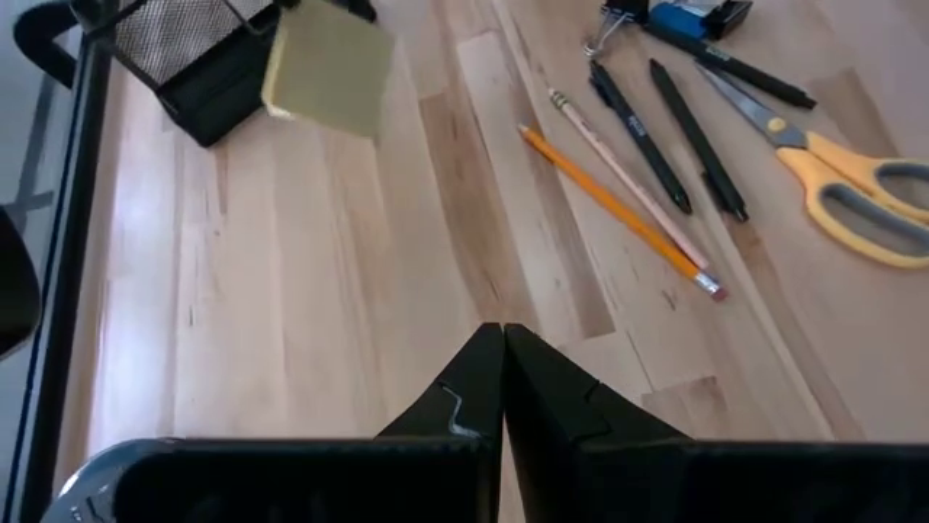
In the camera's image, would moving the pencil at [598, 193] straight to the right head it toward the scissors at [839, 175]?
(A) yes (B) no
A
Which direction, right or left from the camera's perspective, does the pencil at [598, 193] travel if someone pushes it directly away from the scissors at [839, 175]?
(A) right (B) left
B
